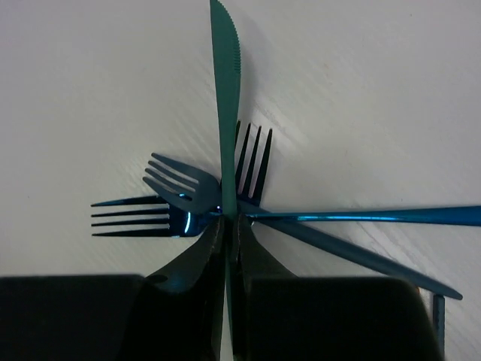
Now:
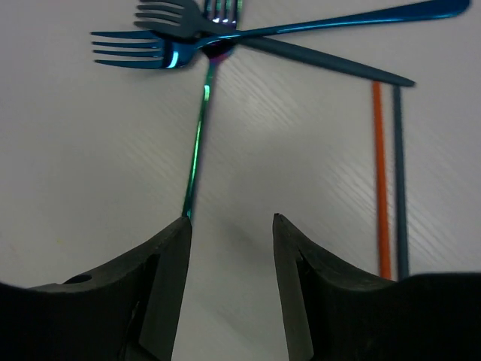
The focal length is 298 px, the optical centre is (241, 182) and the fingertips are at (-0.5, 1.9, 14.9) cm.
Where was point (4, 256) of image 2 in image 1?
out of view
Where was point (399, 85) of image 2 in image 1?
[440, 295]
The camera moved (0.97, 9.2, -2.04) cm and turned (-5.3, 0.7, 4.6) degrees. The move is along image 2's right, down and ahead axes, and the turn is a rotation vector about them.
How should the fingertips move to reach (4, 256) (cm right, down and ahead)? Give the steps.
Same point in image 1: out of view, so can't triangulate
Depth ≈ 22.6 cm
Right of the camera ≈ -18.3 cm
Down from the camera ≈ 5.7 cm
Offset = (right, down, depth) - fingertips = (-18.3, 5.7, 22.6) - (-0.5, 1.9, 14.9) = (-17.8, 3.8, 7.7) cm
Would the fingertips close on that exact spot? no
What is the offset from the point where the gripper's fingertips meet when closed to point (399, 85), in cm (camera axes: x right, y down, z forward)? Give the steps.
Same point in image 1: (440, 295)
Lens distortion: small
Without the rotation = (440, 295) rotated by (5.3, -0.7, -4.6) degrees = (436, 248)
Shift in y = 248 - 85 = 163 px
Pixels from centre = 248 - 182 = 66 px
Depth = (focal length × move down - pixels from centre × move ahead) / shift = (298 × 9.2 - 66 × (-2.04)) / 163 = (2741.6 - (-134.64)) / 163 = 2876.24 / 163 = 17.6 cm
Right of the camera = (x - centre x) × depth / focal length = (399 - 241) × 17.6 / 298 = 9.3 cm
Down from the camera = (y - centre y) × depth / focal length = (85 - 182) × 17.6 / 298 = -5.7 cm
Offset = (right, down, depth) - fingertips = (9.3, -5.7, 17.6) - (-0.5, 1.9, 14.9) = (9.8, -7.6, 2.7) cm
Would the fingertips close on that exact spot? no
